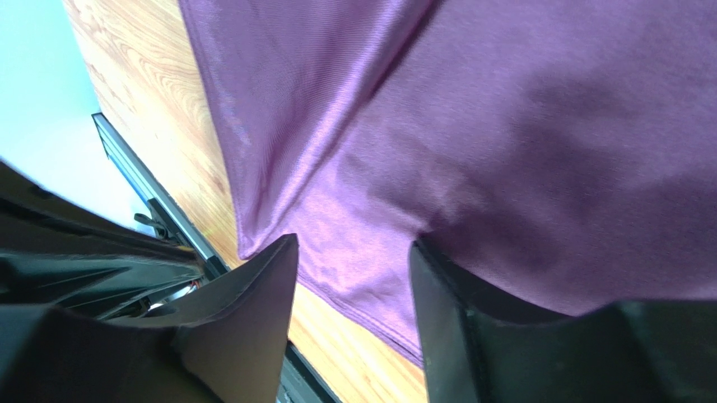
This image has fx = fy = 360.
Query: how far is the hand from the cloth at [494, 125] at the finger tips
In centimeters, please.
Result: 7.2 centimeters
